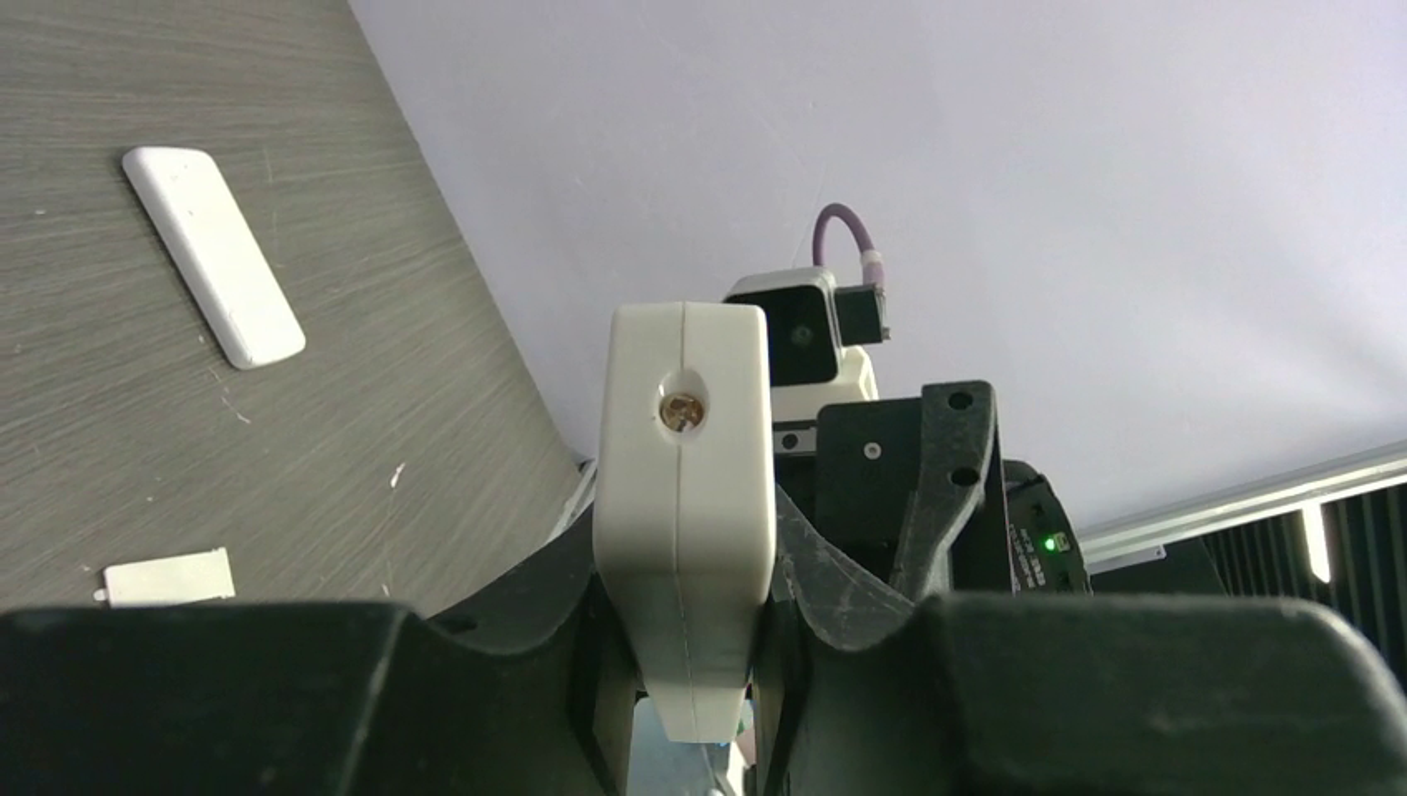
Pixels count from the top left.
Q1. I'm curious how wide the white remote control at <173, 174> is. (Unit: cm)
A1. About 4.9 cm

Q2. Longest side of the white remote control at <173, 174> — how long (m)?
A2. About 0.134 m

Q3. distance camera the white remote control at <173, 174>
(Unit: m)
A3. About 0.409 m

